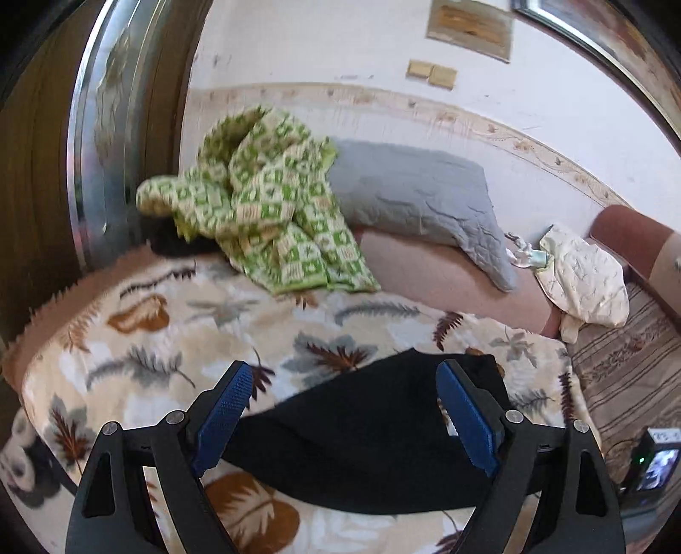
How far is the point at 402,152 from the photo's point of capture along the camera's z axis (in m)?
0.817

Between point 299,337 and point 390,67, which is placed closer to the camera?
point 299,337

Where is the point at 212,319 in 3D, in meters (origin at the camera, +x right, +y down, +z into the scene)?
(-0.249, 0.054, 0.462)

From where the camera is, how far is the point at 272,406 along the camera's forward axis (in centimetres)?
35.4

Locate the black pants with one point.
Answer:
(366,443)

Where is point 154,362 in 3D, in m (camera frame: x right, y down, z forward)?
(-0.314, 0.119, 0.349)

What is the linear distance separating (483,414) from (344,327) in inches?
19.42

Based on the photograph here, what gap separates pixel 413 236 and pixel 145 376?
2.288ft

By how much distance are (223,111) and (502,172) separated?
1.371 m

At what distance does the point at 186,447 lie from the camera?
5.6cm

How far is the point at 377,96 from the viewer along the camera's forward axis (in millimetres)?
850

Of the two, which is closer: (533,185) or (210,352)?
(210,352)

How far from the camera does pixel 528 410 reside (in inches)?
15.55

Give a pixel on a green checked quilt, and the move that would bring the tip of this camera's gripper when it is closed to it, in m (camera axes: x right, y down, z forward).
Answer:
[264,200], offset (-0.184, -0.248, 0.452)

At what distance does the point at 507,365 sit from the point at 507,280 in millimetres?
257

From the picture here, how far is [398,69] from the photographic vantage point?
0.777 metres

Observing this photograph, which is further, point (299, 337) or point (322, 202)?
point (322, 202)

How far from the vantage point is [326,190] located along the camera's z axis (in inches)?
27.56

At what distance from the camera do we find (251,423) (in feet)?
0.995

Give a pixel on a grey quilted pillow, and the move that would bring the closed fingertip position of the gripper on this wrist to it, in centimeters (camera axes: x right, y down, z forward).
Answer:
[409, 188], offset (18.4, -31.9, 54.5)
